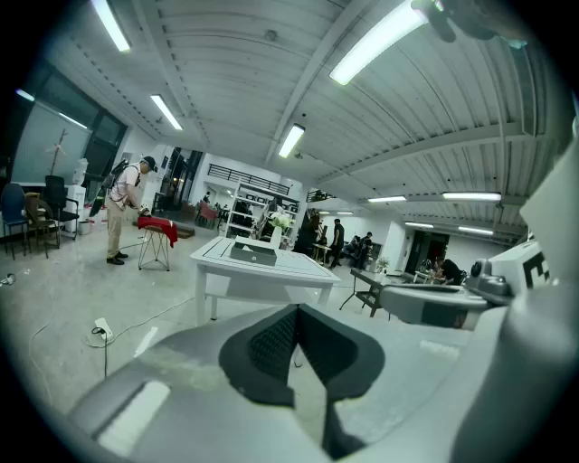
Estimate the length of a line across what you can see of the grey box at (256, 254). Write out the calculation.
Actual size ~ 22.8 cm
Edges: (230, 249), (276, 258)
Apparent size = sqrt((276 - 230)**2 + (258 - 249)**2) = 47 px
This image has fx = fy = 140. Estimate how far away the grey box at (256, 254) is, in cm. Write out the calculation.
Distance from the camera = focal length * actual size / apparent size = 140 * 22.8 / 47 = 67.9 cm
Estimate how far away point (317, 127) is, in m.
1.997
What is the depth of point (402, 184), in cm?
277.7
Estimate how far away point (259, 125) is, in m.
2.228
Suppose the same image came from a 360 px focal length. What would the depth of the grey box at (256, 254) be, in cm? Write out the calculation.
Distance from the camera = focal length * actual size / apparent size = 360 * 22.8 / 47 = 174.6 cm
